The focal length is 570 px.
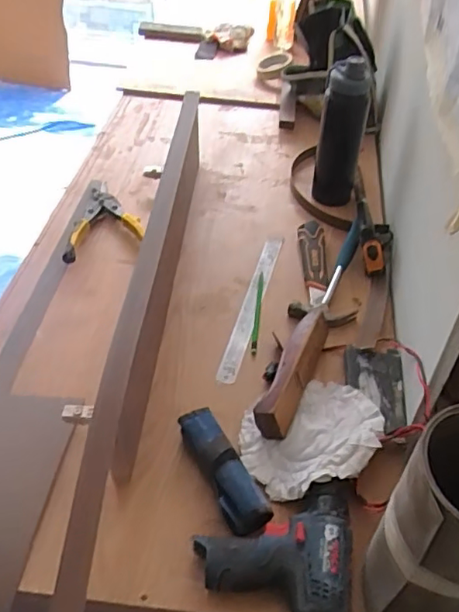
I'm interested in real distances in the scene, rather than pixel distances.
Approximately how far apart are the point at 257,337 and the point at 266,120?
26.26 inches

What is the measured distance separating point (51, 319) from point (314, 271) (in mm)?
418

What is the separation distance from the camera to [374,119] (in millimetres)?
1251

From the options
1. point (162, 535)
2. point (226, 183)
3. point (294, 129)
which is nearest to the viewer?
point (162, 535)

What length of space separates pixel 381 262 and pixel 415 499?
548 mm

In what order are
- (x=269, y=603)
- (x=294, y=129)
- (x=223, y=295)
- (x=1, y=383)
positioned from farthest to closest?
(x=294, y=129), (x=223, y=295), (x=1, y=383), (x=269, y=603)

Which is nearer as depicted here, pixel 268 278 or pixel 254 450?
pixel 254 450

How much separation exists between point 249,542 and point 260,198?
678mm

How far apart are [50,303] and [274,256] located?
14.65 inches

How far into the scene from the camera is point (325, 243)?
101.5 centimetres

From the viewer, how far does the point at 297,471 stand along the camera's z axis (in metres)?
0.69

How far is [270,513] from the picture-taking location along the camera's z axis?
63.8cm

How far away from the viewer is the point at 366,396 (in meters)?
0.76

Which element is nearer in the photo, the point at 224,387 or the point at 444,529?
the point at 444,529

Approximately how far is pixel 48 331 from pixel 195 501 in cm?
34.3

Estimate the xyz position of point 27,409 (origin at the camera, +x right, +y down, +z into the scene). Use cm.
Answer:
(-26.2, 13.5, 76.8)

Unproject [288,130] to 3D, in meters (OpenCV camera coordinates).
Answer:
(0.135, -0.400, 1.290)

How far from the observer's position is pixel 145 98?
137.8 cm

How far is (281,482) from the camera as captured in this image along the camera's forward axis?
0.69 metres

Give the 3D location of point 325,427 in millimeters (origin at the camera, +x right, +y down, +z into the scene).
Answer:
(121, 153, 720)

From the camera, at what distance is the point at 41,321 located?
86.2 centimetres

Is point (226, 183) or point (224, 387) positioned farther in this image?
point (226, 183)

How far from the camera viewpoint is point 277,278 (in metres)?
0.94
